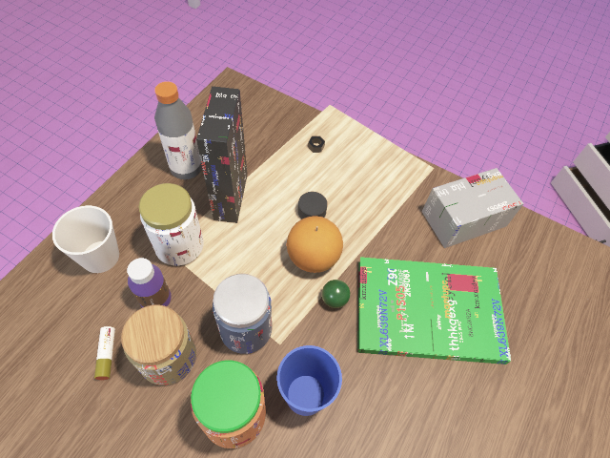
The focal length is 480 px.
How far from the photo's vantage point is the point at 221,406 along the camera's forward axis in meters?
0.501

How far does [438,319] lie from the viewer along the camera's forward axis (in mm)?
664

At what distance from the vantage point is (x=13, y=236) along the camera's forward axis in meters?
1.397

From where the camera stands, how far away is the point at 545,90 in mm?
1828

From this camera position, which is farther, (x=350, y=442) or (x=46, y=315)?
(x=46, y=315)

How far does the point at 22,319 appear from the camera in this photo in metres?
0.653

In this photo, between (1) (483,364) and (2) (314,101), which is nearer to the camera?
(1) (483,364)

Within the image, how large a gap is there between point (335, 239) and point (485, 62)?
1.550 metres

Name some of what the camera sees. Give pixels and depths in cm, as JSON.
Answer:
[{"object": "battery", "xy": [105, 353], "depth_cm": 61.7}, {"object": "cylinder", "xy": [312, 205], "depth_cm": 74.3}, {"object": "book", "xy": [431, 311], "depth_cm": 66.9}, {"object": "bottle", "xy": [148, 283], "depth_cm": 60.8}]

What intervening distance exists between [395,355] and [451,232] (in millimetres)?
199

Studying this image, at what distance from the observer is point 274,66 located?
1.827 metres

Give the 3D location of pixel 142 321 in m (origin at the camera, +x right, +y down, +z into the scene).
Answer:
(-0.188, 0.107, 0.560)

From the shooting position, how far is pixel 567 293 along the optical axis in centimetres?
71.2

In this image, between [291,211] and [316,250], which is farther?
[291,211]

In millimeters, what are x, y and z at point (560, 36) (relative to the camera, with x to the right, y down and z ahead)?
(1062, -797, 2003)

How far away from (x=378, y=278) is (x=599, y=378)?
1.053 ft

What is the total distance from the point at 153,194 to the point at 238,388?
0.910ft

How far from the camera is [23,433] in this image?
0.580 m
